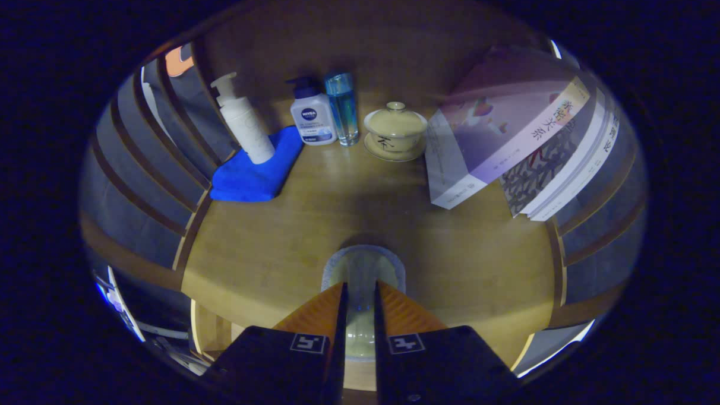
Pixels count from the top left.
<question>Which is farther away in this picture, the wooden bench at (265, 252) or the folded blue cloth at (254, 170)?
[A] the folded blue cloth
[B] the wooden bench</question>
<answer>A</answer>
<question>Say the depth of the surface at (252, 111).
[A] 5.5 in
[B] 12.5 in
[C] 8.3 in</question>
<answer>C</answer>
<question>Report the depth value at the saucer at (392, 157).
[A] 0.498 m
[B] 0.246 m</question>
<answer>B</answer>
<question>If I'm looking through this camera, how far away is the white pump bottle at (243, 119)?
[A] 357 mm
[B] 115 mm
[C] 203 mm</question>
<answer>C</answer>
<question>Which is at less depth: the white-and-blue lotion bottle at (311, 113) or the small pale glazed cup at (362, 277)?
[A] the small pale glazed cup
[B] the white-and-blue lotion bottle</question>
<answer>A</answer>
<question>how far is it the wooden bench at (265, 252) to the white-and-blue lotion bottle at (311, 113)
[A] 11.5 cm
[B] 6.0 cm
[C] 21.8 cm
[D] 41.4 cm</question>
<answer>C</answer>
